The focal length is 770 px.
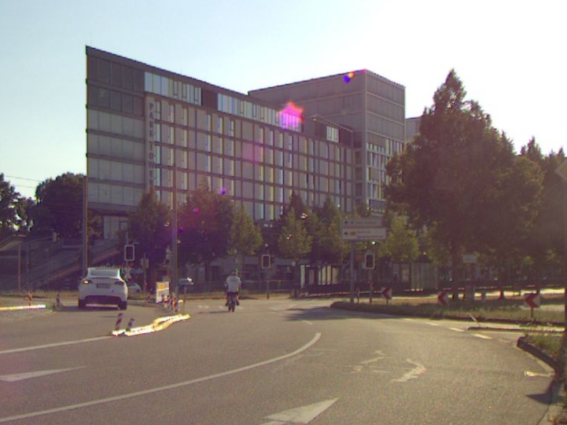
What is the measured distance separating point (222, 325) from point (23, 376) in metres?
9.95

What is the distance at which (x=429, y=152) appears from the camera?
2098 inches

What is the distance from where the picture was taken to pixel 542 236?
62999 mm

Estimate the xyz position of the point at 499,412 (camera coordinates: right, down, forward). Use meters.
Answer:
(2.19, 2.01, 8.50)

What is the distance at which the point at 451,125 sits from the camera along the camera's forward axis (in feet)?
175

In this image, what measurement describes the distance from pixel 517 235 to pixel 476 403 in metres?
56.8

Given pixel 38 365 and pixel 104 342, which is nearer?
pixel 38 365

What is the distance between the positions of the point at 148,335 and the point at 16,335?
8.83 ft

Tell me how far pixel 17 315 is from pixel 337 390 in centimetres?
1387

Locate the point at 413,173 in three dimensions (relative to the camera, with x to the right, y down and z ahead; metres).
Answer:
(8.04, -2.35, 52.77)

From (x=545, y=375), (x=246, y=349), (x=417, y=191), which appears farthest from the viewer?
(x=417, y=191)

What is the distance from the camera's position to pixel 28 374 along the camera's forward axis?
971 centimetres

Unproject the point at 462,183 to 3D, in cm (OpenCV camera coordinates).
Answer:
(1129, -172, 5392)

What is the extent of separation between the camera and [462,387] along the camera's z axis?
10192 mm

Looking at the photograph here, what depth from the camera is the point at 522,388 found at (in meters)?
10.5

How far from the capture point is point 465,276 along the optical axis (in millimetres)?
51016

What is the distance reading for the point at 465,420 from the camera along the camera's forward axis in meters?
7.94

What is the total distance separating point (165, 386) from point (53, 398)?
158cm

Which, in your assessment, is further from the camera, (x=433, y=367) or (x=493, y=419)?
(x=433, y=367)

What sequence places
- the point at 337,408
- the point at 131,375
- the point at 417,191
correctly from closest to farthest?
the point at 337,408
the point at 131,375
the point at 417,191

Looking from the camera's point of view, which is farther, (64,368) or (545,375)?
(545,375)

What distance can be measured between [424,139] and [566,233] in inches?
874

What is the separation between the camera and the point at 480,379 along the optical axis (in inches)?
436
